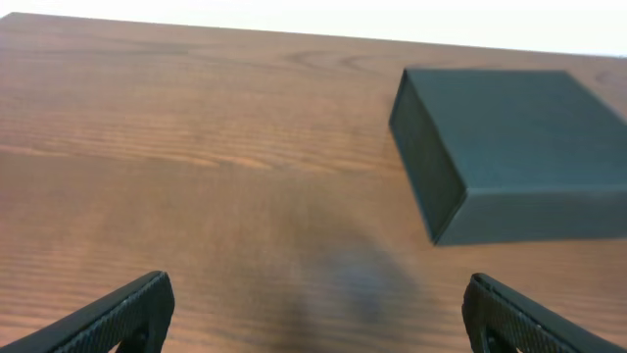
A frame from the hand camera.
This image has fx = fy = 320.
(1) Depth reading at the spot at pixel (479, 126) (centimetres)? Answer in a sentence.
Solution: Measured from the camera, the spot at pixel (479, 126) is 29.3 centimetres away.
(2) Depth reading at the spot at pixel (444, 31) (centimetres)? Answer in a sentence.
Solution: In this image, the depth of the spot at pixel (444, 31) is roughly 60.9 centimetres.
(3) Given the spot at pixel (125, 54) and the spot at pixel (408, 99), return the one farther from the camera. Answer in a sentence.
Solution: Of the two, the spot at pixel (125, 54) and the spot at pixel (408, 99), the farther is the spot at pixel (125, 54).
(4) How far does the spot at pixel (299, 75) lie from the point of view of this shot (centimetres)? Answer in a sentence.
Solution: From the viewpoint of this photo, the spot at pixel (299, 75) is 48.8 centimetres away.
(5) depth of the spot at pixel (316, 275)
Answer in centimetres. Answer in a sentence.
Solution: The distance from the camera to the spot at pixel (316, 275) is 27.4 centimetres.
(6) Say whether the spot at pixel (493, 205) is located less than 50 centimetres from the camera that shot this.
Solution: yes
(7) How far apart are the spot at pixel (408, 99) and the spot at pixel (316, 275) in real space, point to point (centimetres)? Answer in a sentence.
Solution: The estimated distance from the spot at pixel (316, 275) to the spot at pixel (408, 99) is 21.5 centimetres.
